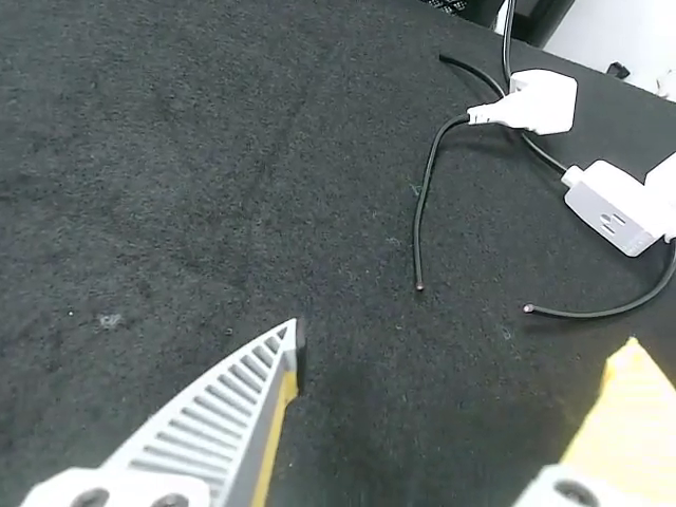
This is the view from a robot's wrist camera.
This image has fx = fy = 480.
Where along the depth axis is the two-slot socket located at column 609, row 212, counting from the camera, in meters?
0.250
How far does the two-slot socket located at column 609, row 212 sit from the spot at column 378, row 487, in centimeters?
18.4
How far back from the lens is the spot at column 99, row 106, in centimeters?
23.0
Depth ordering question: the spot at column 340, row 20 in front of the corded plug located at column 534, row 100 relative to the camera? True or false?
false
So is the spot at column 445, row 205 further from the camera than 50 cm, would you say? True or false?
false
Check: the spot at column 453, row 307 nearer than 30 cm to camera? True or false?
true
